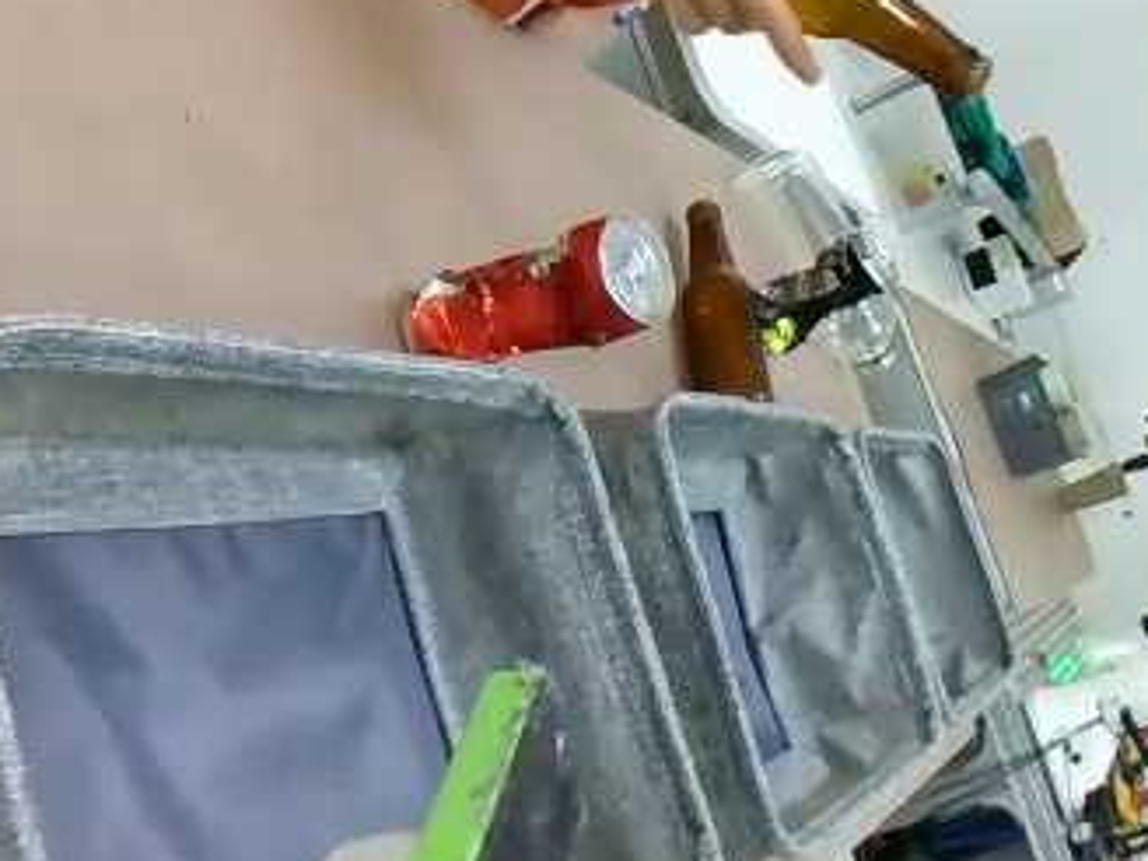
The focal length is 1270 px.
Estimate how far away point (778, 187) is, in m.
1.30
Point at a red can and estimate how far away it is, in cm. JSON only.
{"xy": [600, 285], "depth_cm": 52.9}
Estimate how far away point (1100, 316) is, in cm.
348.3
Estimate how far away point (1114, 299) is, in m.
3.47
